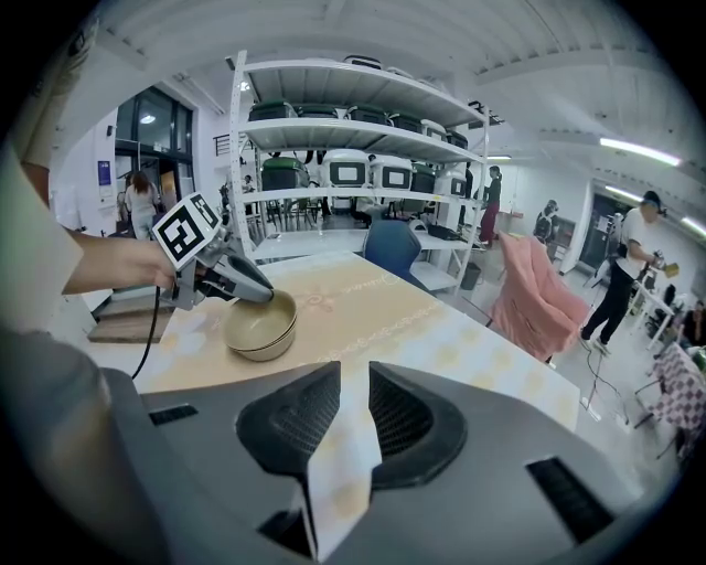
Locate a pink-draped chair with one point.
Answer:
(535, 297)

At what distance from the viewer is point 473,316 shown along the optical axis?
1493mm

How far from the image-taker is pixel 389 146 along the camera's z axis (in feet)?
3.900

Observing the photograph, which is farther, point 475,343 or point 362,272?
point 362,272

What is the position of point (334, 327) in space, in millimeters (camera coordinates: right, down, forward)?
(-37, 86, 296)

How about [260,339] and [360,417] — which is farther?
[260,339]

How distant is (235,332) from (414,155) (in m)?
1.949

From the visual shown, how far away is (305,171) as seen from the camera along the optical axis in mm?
1057

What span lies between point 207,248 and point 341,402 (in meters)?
0.268

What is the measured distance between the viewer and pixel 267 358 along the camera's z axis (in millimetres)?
216

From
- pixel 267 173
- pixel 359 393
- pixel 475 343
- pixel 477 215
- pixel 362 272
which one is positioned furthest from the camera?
pixel 477 215

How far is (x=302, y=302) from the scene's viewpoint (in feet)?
1.184

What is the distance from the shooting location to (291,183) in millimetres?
1007

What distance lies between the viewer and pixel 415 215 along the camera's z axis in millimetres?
2221

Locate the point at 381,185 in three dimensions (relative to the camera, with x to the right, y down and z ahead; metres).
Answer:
(0.182, -0.653, 1.053)

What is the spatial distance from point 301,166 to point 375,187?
54.6 cm

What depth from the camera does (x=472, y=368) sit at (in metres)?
0.207

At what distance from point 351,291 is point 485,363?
312 millimetres
